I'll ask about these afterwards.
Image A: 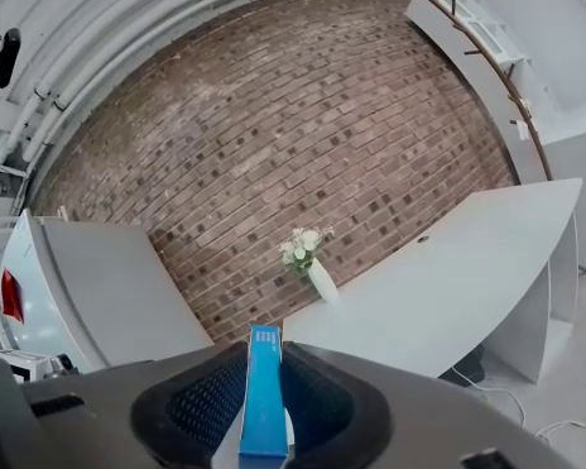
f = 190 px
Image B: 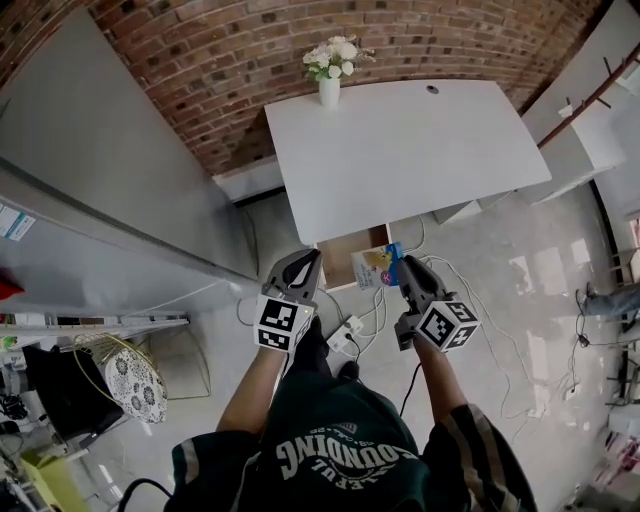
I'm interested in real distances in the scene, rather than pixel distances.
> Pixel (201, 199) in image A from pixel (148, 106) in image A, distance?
69.9 centimeters
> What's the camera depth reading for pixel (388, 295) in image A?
59.9 centimeters
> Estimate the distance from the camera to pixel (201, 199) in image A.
83.6 centimeters
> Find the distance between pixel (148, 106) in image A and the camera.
81.7 centimeters
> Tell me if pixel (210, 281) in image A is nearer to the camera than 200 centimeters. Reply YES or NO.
YES
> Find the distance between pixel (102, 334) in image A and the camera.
30.8 centimeters
